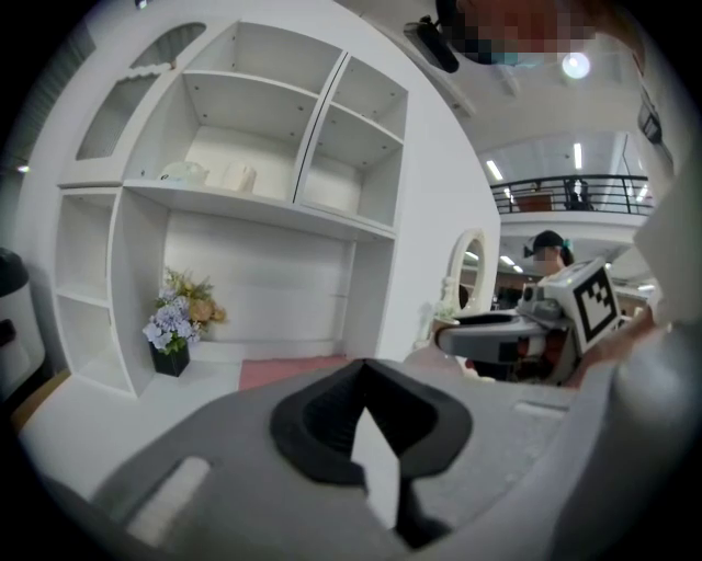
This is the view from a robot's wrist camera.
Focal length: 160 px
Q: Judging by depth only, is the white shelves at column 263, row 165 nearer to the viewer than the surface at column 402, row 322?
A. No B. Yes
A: B
